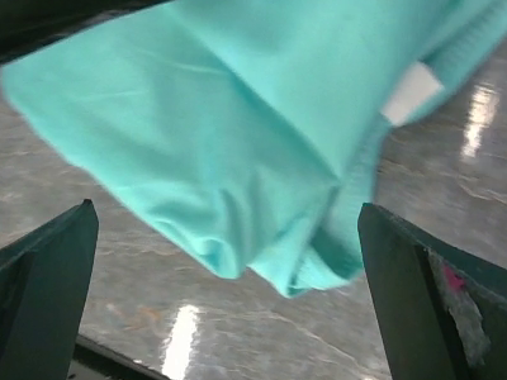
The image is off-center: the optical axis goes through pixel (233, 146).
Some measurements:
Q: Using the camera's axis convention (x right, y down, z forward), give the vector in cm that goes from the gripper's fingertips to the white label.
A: (8.1, -4.8, 5.9)
